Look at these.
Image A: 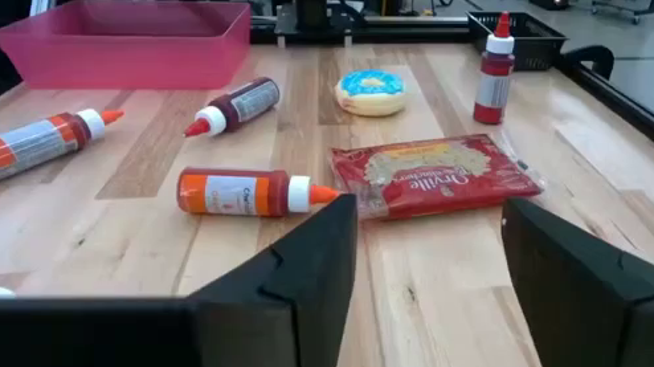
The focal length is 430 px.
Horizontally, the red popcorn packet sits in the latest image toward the right.
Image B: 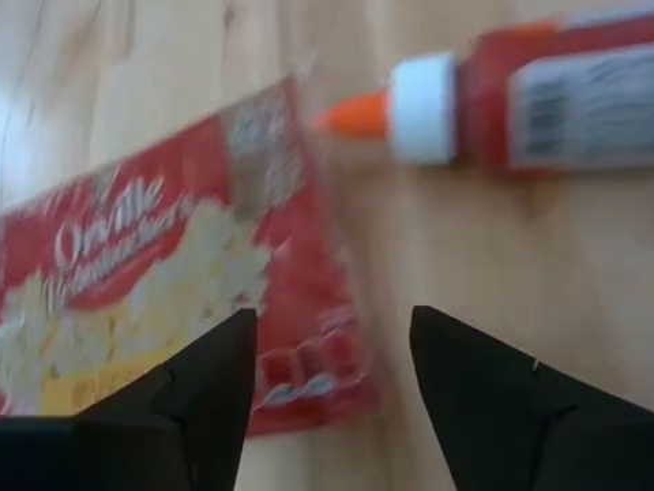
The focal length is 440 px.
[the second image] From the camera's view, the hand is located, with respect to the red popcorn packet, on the right.
